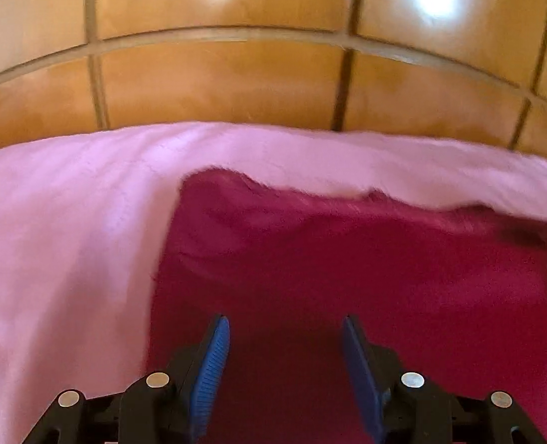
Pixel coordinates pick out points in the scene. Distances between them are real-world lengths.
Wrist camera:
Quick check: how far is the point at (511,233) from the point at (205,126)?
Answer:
35.8 centimetres.
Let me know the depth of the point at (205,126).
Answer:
37.3 centimetres.
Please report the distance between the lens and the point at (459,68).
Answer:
39.6 centimetres.
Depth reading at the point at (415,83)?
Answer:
42.0 centimetres.
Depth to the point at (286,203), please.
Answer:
20.6 centimetres.
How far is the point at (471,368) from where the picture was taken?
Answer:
13.0 centimetres.
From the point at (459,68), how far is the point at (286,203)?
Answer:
42.9 centimetres.
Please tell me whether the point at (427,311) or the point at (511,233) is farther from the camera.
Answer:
The point at (511,233).
